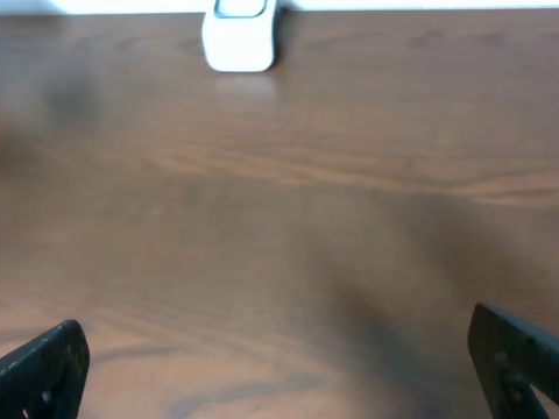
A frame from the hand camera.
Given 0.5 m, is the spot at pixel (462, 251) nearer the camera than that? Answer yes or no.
Yes.
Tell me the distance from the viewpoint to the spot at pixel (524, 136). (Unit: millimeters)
386 mm.
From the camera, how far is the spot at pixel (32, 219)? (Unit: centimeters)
39.6 cm.
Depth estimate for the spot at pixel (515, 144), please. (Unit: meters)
0.381 m.
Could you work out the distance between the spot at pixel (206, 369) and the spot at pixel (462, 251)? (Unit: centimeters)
22.9 cm.
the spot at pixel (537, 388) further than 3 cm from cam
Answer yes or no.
Yes.
